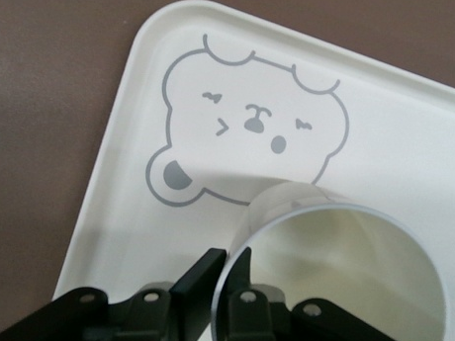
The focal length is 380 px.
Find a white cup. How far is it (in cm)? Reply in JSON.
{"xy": [319, 246], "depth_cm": 20.4}
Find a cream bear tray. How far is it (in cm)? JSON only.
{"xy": [236, 104], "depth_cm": 20.3}
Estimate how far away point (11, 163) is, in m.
0.19
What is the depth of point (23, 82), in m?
0.19
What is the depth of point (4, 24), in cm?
18.8
